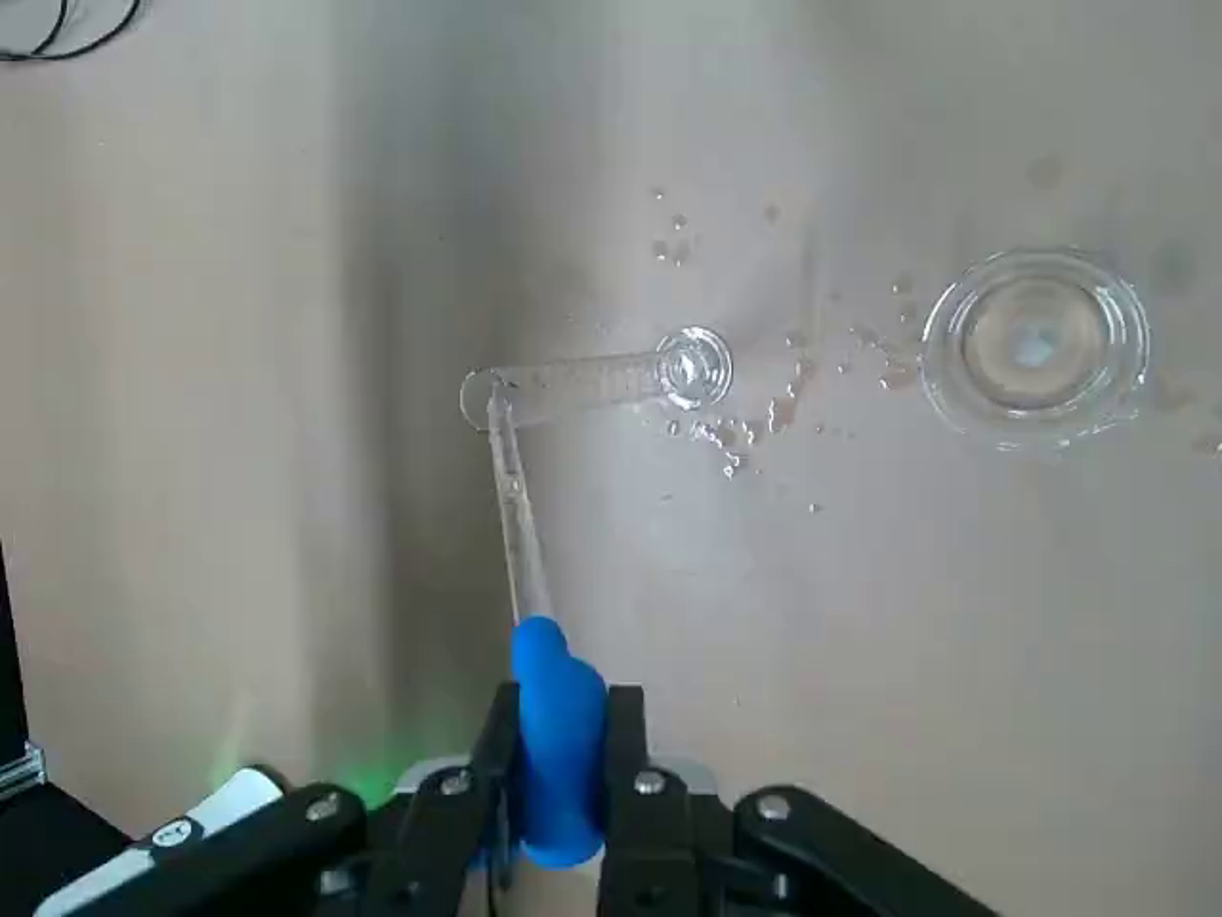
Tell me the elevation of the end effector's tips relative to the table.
38.4 cm
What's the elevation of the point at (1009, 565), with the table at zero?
0.0 cm
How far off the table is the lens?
50.3 cm
